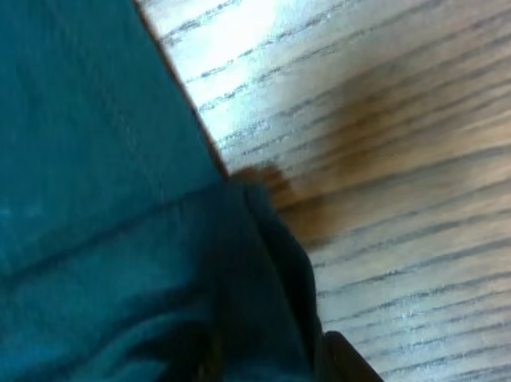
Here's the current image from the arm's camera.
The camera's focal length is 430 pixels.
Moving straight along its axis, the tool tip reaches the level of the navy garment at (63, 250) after 0.04m.
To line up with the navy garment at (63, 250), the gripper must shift left.
